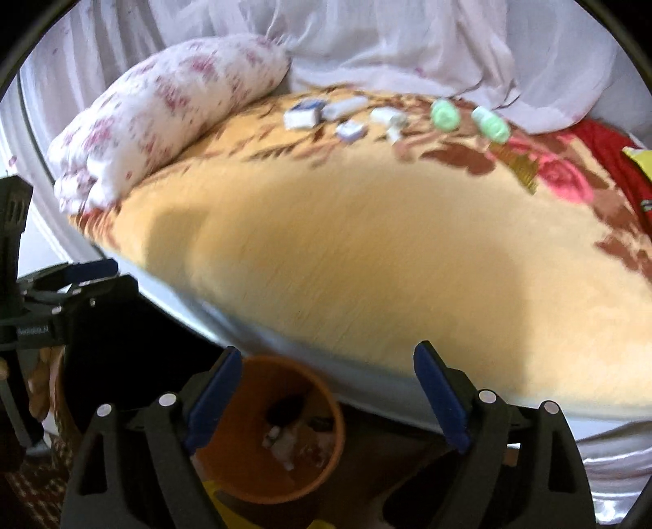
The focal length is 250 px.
Measured from the camera, is the spot at column 119, row 245 farther than the spot at column 448, row 350? -> yes
the camera and the green rolls near column 446, row 116 more than 60 centimetres apart? -> no
Which is nearer to us in this shot, the spot at column 427, row 357 or the spot at column 441, row 162? -> the spot at column 427, row 357
Straight-line distance, the spot at column 119, row 245 to the green rolls near column 446, row 116? -> 50.8 centimetres
Who is nearer to the camera, the spot at column 459, row 275 or the spot at column 222, row 116? -> the spot at column 459, row 275
Work out how far the spot at column 459, row 275 is from the spot at column 427, row 357. -> 5.9 centimetres
How far would I have to move to get from the spot at column 441, row 162 to the spot at column 485, row 186 in a straight line? -> 6.8 centimetres
